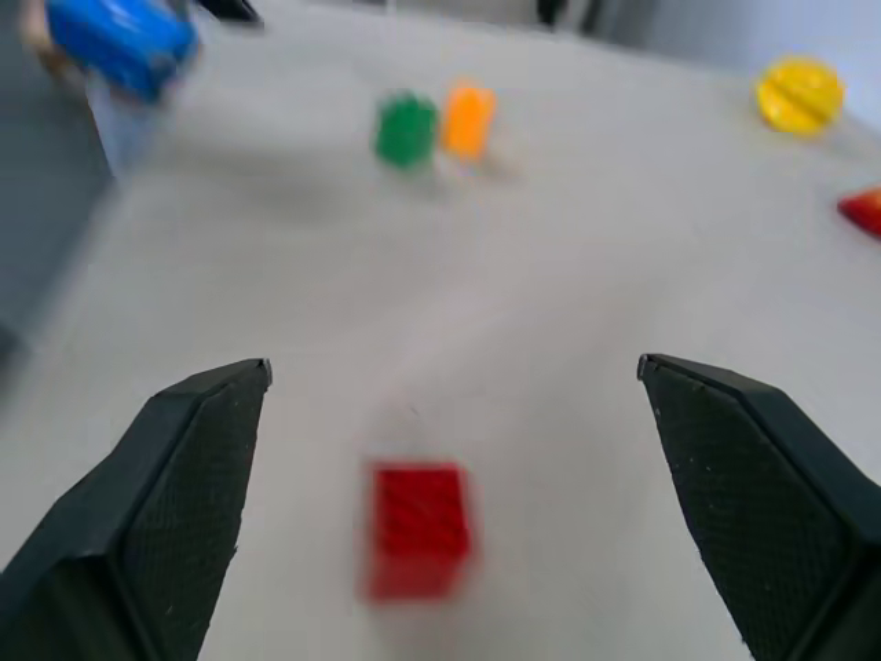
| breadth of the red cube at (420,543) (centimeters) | 3 |
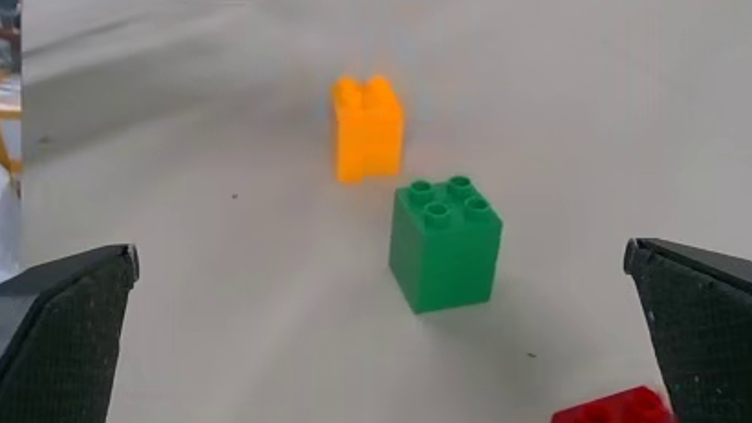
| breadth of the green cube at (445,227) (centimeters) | 4 |
